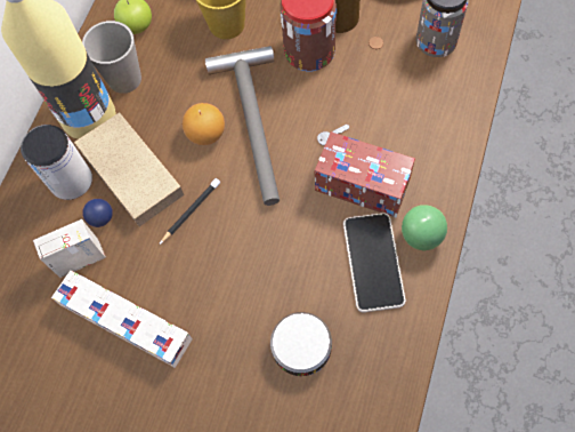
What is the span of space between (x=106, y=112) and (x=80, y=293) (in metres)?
0.294

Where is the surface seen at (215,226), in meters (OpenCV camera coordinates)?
(-0.109, 0.017, 1.116)

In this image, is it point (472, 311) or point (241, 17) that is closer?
point (241, 17)

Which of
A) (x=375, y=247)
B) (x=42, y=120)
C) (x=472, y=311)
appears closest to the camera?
(x=375, y=247)

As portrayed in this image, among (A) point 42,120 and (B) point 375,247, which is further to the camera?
(A) point 42,120

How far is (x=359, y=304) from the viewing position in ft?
3.442

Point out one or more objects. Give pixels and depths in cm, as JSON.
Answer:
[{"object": "box", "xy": [69, 248], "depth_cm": 103.1}, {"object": "phone", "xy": [373, 263], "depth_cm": 107.2}, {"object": "pencil", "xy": [191, 209], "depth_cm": 111.9}, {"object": "jar", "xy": [442, 15], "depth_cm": 111.3}]

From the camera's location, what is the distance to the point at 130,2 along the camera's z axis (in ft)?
3.992

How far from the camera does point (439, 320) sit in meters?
1.042

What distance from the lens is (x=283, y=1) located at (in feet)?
3.619

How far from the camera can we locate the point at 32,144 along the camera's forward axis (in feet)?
3.432

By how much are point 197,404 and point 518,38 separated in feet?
5.463

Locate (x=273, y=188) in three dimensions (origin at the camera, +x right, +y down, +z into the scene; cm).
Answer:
(-2.1, -4.2, 111.1)

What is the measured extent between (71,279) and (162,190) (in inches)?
7.21

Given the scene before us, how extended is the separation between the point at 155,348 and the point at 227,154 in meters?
0.327

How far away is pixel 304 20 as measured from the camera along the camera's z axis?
109.3cm

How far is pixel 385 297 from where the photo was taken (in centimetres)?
105.1

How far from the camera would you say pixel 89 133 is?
3.781 ft
